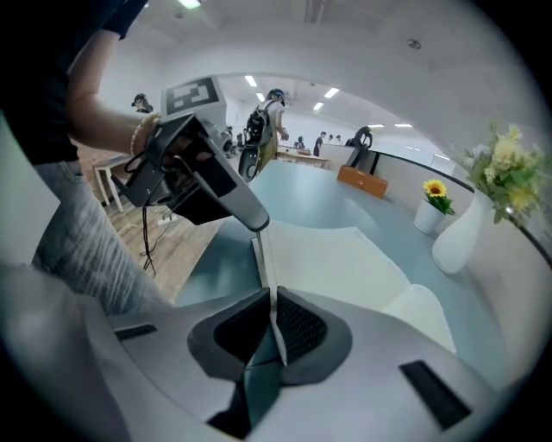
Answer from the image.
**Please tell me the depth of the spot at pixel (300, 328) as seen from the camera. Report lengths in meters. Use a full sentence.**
The distance from the camera to the spot at pixel (300, 328) is 0.069 m.

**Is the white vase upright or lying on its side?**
The white vase is standing upright.

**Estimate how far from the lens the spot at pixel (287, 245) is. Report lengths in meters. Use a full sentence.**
From the lens, the spot at pixel (287, 245) is about 0.172 m away.

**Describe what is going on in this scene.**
A gripper holds the edge of a page or cover of a book on a blue-green table, while a second gripper reaches in from the left beside a person in jeans. A brown box, a small potted sunflower and a white vase of flowers stand along the right side of the table. Several other people are in the large, bright room behind.

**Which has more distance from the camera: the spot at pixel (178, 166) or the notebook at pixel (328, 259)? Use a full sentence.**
Of the notebook at pixel (328, 259) and the spot at pixel (178, 166), the one with the larger depth is the notebook at pixel (328, 259).

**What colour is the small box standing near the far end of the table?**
The small box is orange-brown.

